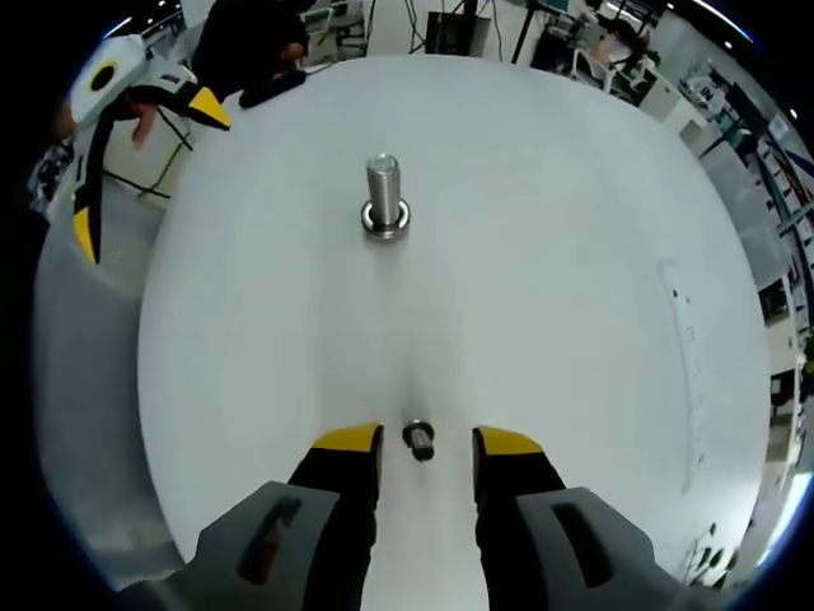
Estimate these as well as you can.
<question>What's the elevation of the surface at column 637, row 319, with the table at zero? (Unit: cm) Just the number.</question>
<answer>0.0</answer>
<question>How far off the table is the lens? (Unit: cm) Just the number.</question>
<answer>17.7</answer>
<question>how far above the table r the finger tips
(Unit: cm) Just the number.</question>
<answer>3.9</answer>
